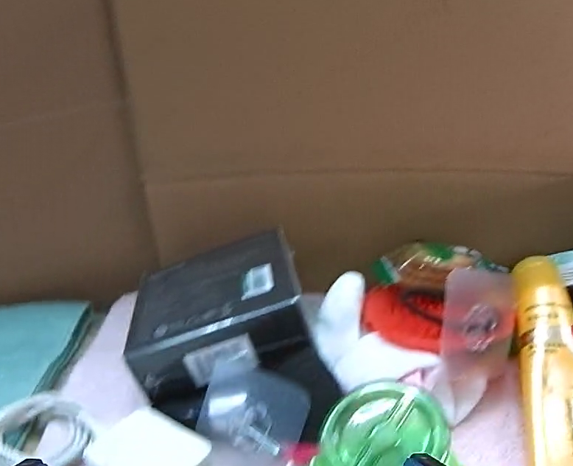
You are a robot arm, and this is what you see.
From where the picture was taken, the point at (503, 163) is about 36.0cm away.
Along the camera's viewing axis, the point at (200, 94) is 35.5cm out.
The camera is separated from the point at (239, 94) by 35.4cm.
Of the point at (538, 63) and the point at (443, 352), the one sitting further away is the point at (538, 63).
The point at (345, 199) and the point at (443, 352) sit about 13.9cm from each other.
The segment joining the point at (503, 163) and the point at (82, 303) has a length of 33.8cm.
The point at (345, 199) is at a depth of 38.0cm.
